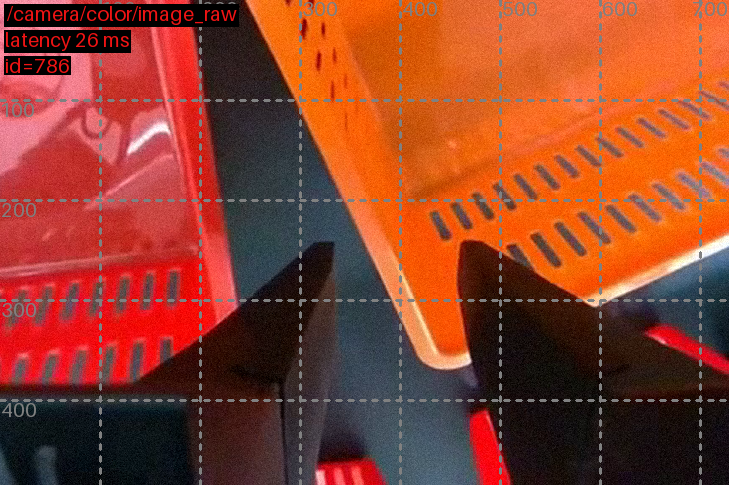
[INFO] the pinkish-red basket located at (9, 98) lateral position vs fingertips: 9.8 centimeters to the left
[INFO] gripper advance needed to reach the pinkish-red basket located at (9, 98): 4.0 centimeters
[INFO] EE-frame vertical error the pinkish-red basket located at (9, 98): 2.7 centimeters up
